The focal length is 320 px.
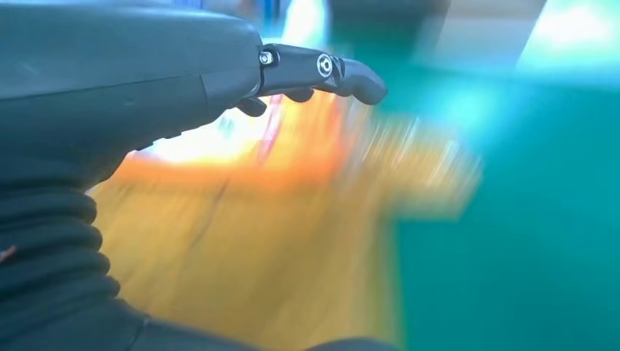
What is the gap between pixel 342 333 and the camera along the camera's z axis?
0.246m
